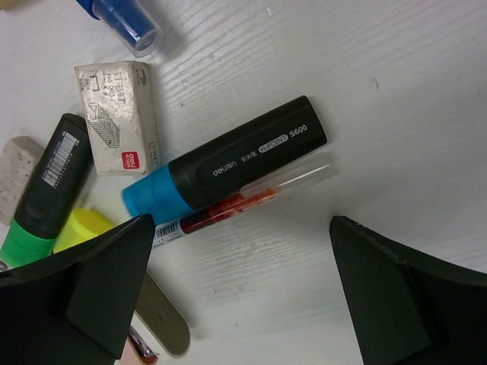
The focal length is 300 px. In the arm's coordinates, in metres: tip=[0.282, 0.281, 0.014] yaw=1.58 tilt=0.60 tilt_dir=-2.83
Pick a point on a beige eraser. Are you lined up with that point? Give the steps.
Beige eraser: at (20, 156)
Where the gripper would land if lowered straight down: (244, 215)
Offset right in the image ~ -0.125 m
Offset up in the image ~ 0.030 m
Image right, in the arm's axes = (cos(yaw), sin(yaw)) = (cos(1.58), sin(1.58)) = (-0.009, 1.000)
Image up, in the arm's axes = (-sin(yaw), cos(yaw)) = (-1.000, -0.009)
Move = offset right * image right + offset up * image up = -0.125 * (-0.009, 1.000) + 0.030 * (-1.000, -0.009) = (-0.029, -0.125) m
Goal = tip + move = (0.282, 0.281) + (-0.029, -0.125) = (0.253, 0.156) m
Distance to move = sqrt((-0.029)**2 + (-0.125)**2) = 0.128 m
Lined up (within 0.02 m)? 0.128 >= 0.02, so no
